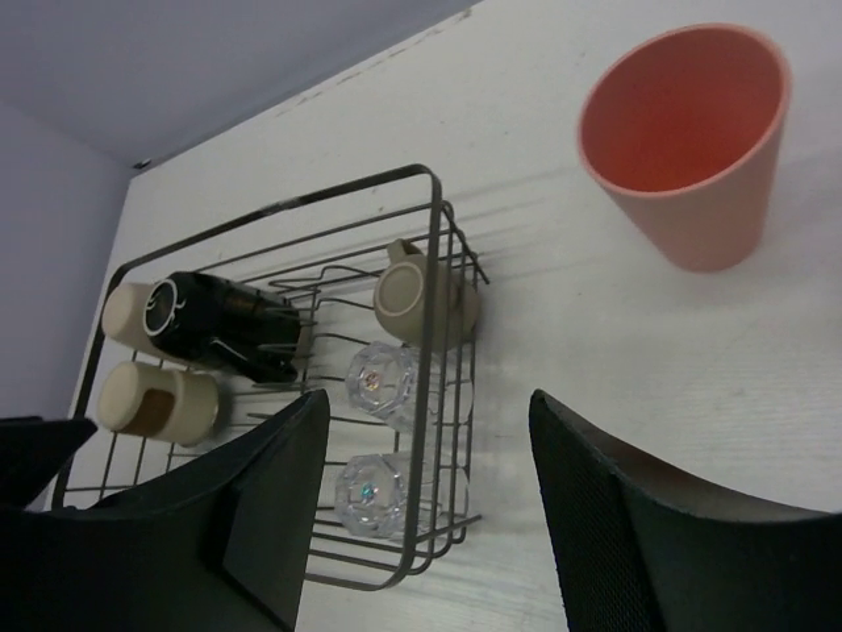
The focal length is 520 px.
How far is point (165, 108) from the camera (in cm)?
73.1
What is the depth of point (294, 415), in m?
0.114
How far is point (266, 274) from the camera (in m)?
0.560
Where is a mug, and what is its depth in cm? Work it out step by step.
Position in the image: (165, 404)
Opposite edges: (152, 438), (165, 370)
Apparent span = sqrt((165 - 152)**2 + (438 - 370)**2) = 69 px
True span ~ 6.5 cm
Distance from the camera = focal length * true span / apparent span = 520 * 6.5 / 69 = 49.0 cm
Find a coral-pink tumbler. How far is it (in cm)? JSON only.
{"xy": [682, 121], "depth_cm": 28.0}
